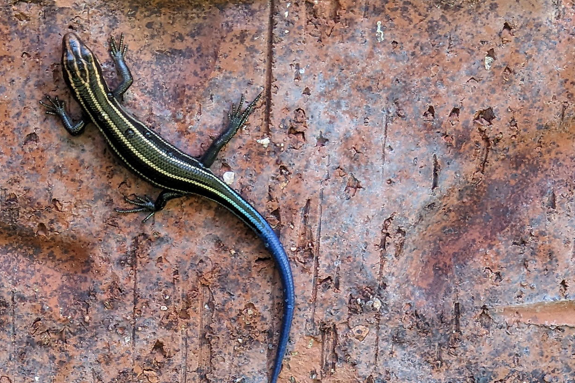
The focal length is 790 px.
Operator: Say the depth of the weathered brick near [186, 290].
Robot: about 11.1cm
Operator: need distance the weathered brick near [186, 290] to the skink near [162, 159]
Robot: about 1.9cm
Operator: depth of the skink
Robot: about 11.4cm
